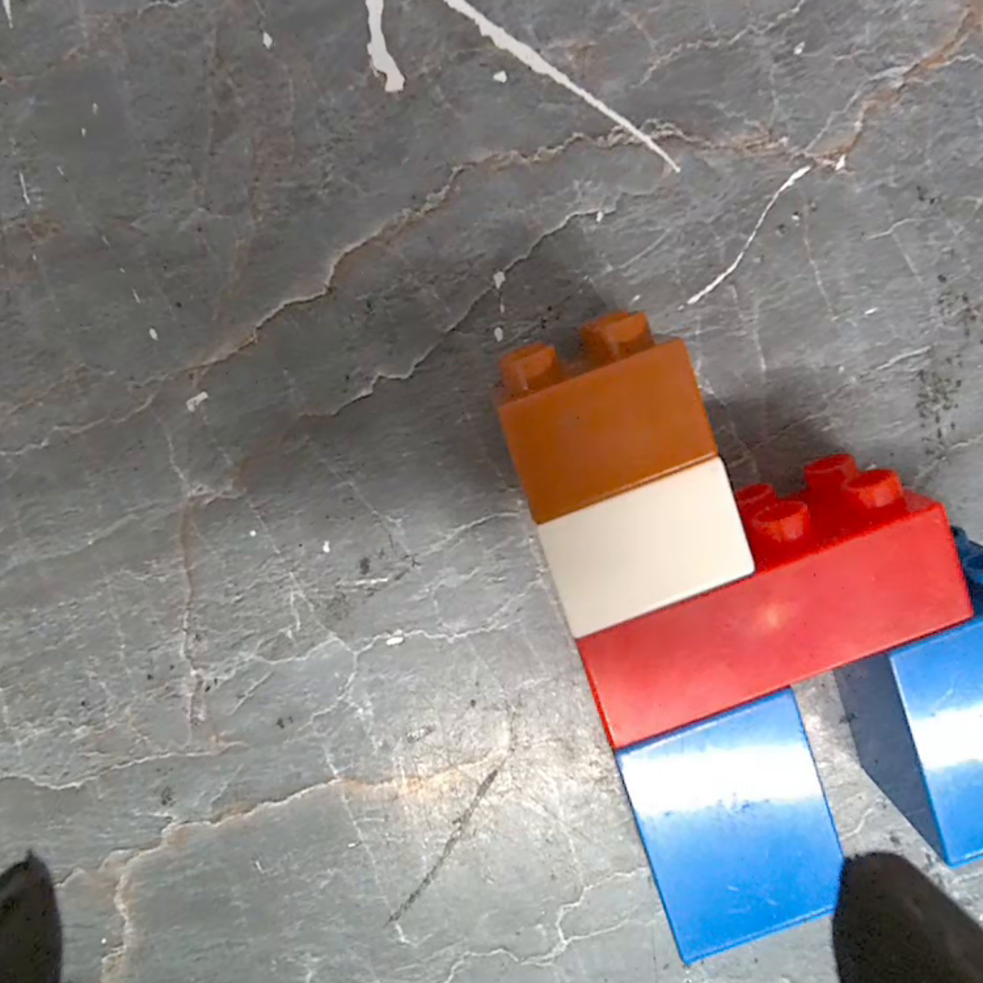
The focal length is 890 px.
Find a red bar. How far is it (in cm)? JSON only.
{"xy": [859, 582], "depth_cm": 14.3}
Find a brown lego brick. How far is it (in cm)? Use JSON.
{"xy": [606, 418], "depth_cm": 13.9}
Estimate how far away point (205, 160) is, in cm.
16.5
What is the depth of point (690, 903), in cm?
14.8
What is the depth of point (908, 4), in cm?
16.2
